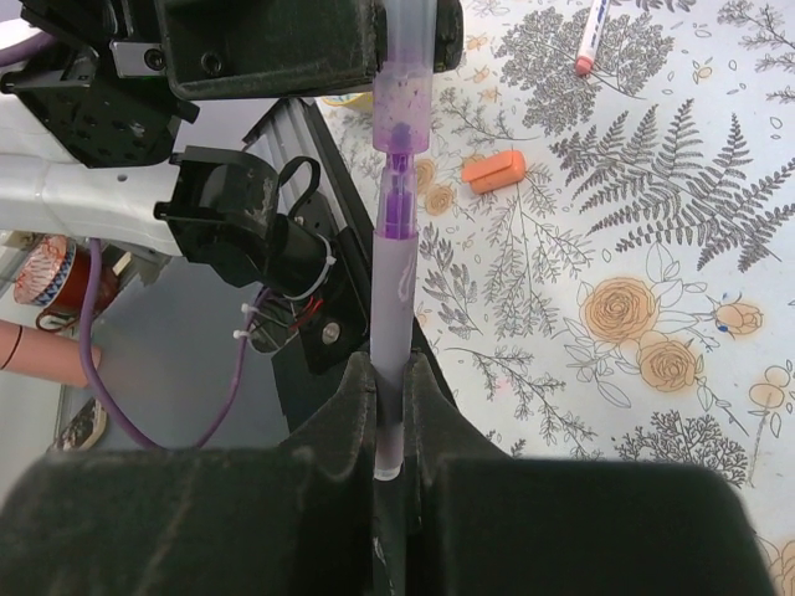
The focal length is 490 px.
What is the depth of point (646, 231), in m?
0.28
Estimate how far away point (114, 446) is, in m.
0.58
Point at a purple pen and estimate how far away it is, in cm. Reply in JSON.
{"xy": [401, 86], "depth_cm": 9.9}
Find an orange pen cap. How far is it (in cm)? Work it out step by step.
Location: (501, 170)
Opposite edges: (464, 182), (525, 162)
Size in pixels = √((525 − 464)² + (182 − 162)²) = 64 px
Real size ≈ 4.5 cm
Distance from the camera = focal length × real size / size in pixels = 490 × 4.5 / 64 = 34.5 cm
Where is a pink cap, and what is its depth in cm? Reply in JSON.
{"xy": [584, 65], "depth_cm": 34.6}
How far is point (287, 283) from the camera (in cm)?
41.4
